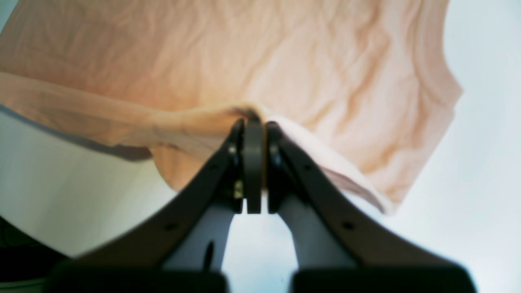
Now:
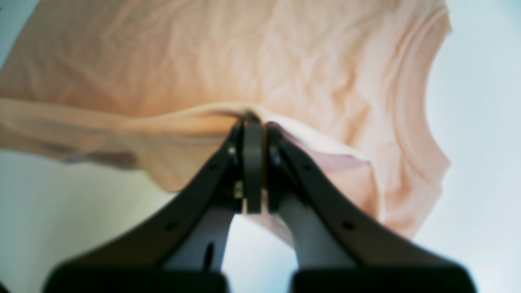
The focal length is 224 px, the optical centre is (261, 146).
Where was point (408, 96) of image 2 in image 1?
[428, 32]
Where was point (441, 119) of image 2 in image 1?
[457, 53]
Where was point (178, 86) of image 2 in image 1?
[202, 22]
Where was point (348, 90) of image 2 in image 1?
[371, 27]
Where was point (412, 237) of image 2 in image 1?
[426, 154]
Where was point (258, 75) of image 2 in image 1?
[284, 12]
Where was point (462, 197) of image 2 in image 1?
[472, 120]
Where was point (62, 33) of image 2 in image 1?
out of view
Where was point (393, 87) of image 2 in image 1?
[415, 24]
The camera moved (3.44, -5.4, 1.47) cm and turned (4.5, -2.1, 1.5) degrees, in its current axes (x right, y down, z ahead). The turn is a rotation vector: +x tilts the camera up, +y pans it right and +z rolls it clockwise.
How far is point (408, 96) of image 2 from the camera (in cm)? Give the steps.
In image 1: (428, 32)
Lens distortion: small
Without the rotation = (428, 32) rotated by (-4.5, 2.1, -1.5) degrees = (432, 46)
Shift in y = 46 − 96 = -50 px
Pixels from centre = 46 − 146 = -100 px
Depth = (focal length × move down − pixels from centre × move ahead) ÷ shift = (224 × (-5.4) − (-100) × 1.47) ÷ (-50) = (-1209.6 − (-147)) ÷ (-50) = -1062.6 ÷ (-50) = 21.3 cm
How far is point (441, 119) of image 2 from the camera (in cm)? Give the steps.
In image 1: (457, 53)
Lens distortion: small
Without the rotation = (457, 53) rotated by (-4.5, 2.1, -1.5) degrees = (463, 65)
Shift in y = 65 − 119 = -54 px
Pixels from centre = 65 − 146 = -81 px
Depth = (focal length × move down − pixels from centre × move ahead) ÷ shift = (224 × (-5.4) − (-81) × 1.47) ÷ (-54) = (-1209.6 − (-119.07)) ÷ (-54) = -1090.53 ÷ (-54) = 20.2 cm
